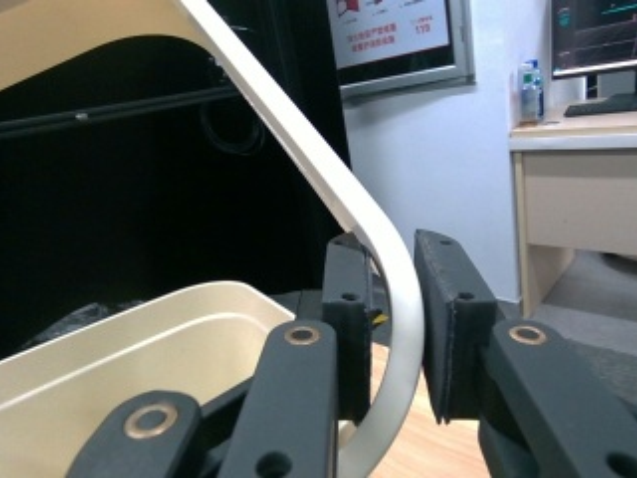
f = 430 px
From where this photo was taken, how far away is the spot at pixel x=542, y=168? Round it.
1.37 m or so.
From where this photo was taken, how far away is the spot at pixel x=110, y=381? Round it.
0.26 m or so.
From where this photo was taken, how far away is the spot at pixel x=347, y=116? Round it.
1.85 m or so.
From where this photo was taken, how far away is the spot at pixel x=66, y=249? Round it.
1.32 m or so.
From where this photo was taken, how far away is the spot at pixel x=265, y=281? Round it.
1.85 m or so.
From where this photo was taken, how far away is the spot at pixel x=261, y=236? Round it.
1.79 m or so.
